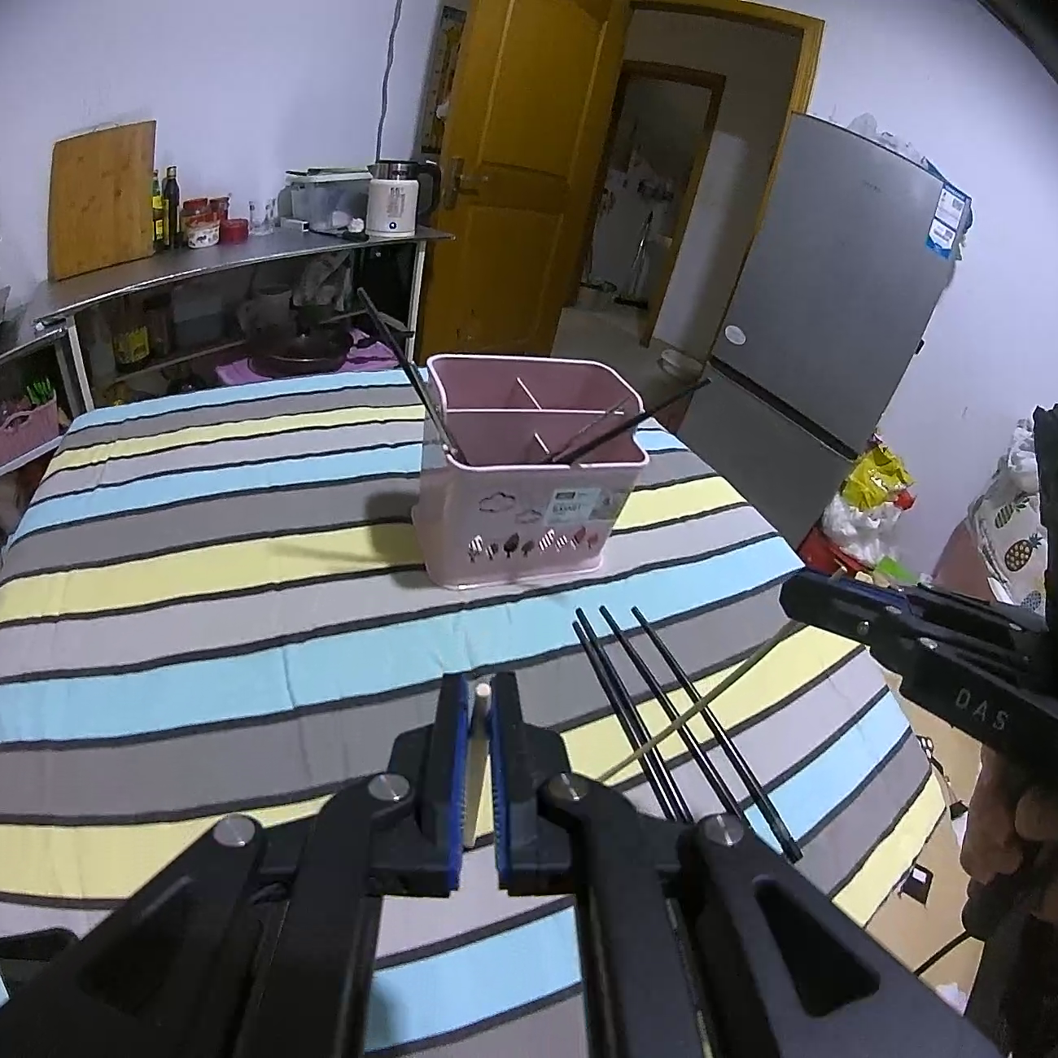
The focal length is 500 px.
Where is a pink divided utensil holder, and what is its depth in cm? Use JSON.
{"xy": [497, 519], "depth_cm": 33.8}
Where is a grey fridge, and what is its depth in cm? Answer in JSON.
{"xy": [845, 273], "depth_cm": 78.5}
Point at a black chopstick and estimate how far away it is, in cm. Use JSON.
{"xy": [727, 747], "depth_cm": 30.4}
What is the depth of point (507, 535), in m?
0.35
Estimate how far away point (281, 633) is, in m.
0.32
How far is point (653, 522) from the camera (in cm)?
46.2
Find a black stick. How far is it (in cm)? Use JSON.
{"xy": [674, 806], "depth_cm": 27.2}
